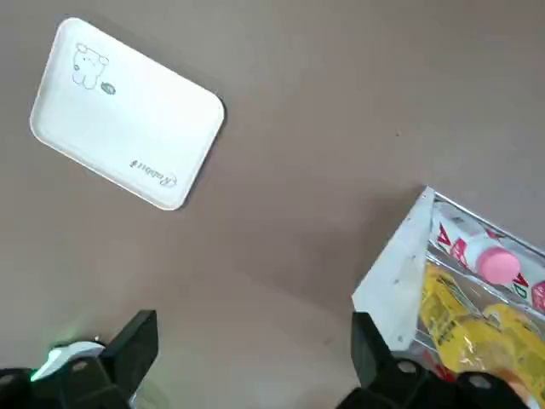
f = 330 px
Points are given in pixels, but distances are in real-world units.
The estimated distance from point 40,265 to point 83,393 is seventy-one centimetres.
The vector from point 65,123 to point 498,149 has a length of seventy-three centimetres.
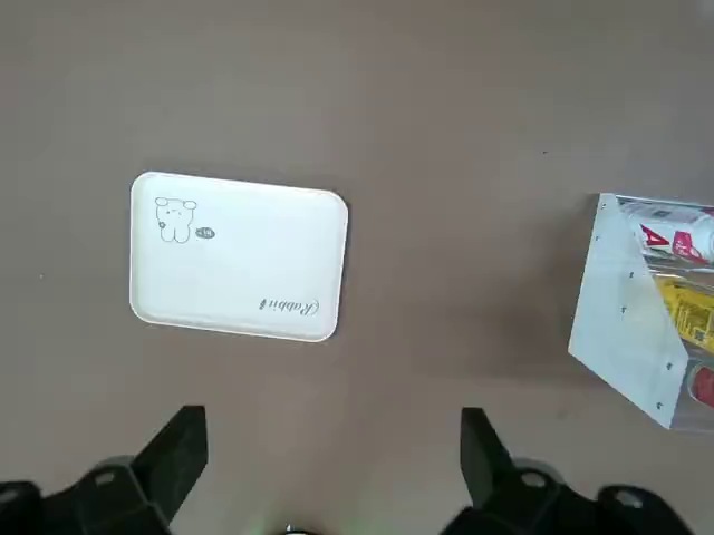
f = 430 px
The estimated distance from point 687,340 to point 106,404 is seventy-eight centimetres.
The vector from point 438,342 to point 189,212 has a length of forty-one centimetres.
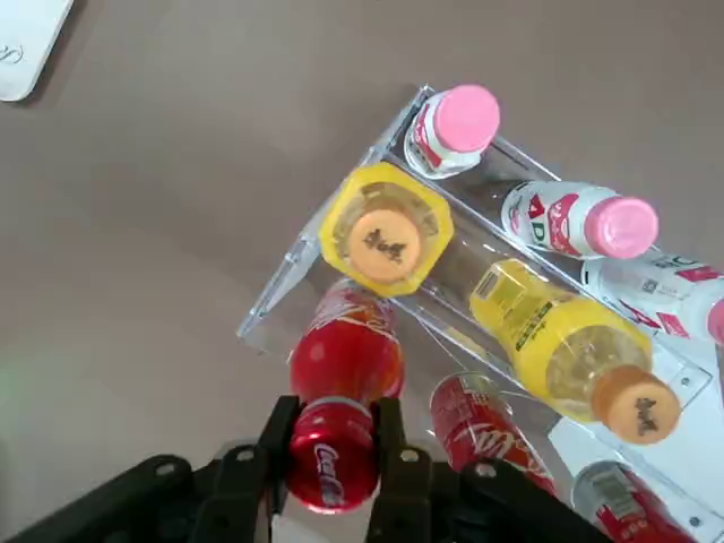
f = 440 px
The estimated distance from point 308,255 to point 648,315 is twenty-nine centimetres.
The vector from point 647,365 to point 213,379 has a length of forty-five centimetres.
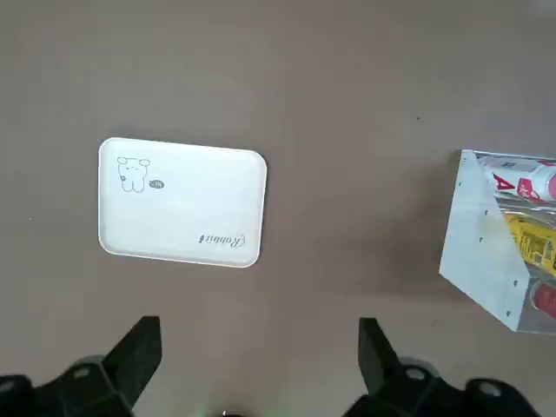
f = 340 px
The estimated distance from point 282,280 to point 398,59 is forty-five centimetres.
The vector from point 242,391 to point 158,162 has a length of forty-nine centimetres.
